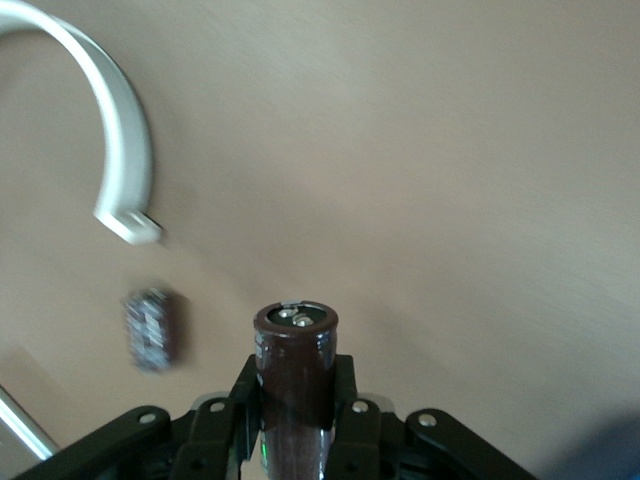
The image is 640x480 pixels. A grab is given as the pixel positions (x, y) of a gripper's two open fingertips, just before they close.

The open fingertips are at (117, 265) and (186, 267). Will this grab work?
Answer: No

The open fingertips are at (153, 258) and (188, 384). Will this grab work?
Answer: Yes

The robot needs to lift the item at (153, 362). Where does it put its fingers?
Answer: [[159, 275], [172, 372]]

